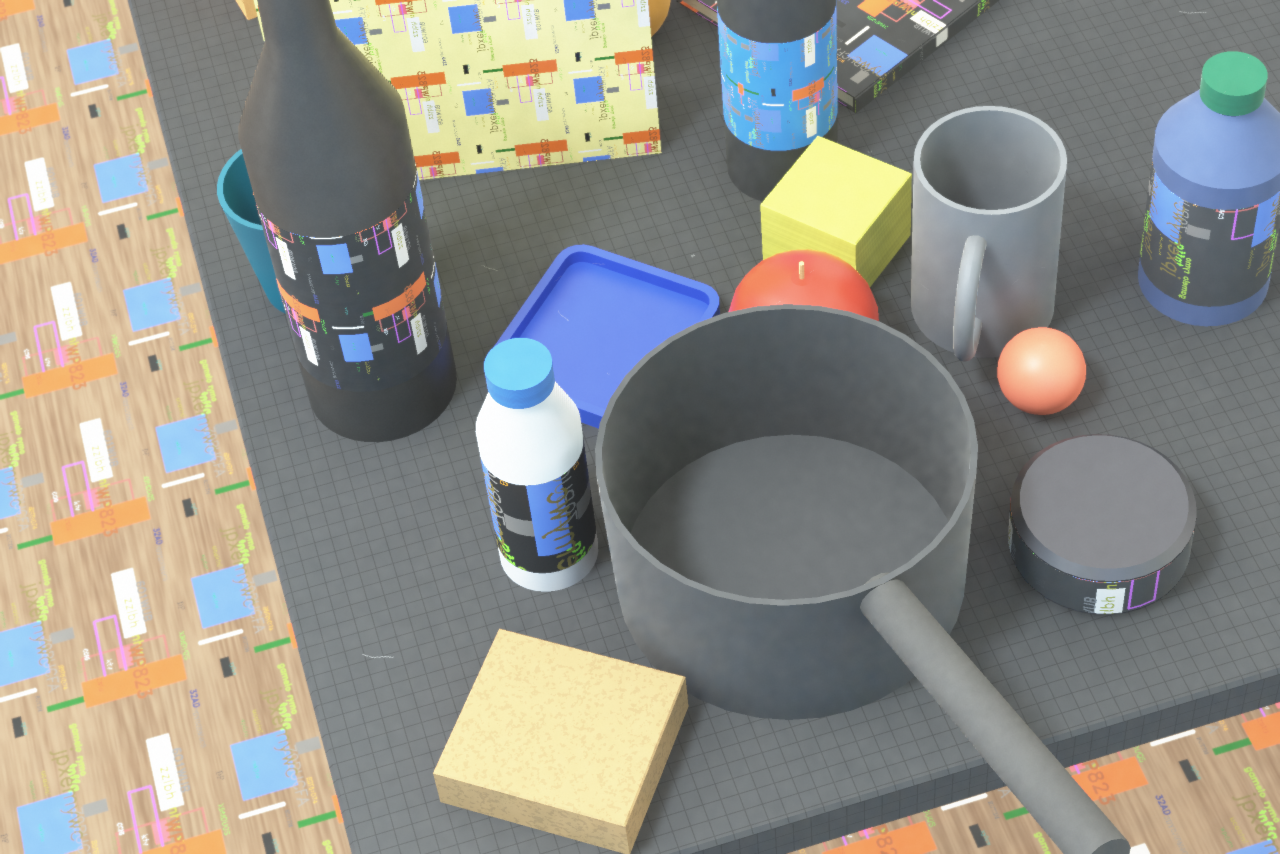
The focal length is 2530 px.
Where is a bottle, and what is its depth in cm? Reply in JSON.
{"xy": [1214, 198], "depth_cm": 120.2}
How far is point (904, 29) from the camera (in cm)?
140.7
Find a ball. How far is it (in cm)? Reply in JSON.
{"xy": [1041, 371], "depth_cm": 121.3}
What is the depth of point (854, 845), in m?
2.162
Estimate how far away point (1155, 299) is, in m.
1.278
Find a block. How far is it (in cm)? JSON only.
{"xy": [839, 208], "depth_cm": 127.7}
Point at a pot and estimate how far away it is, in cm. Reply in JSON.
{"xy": [811, 508], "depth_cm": 121.4}
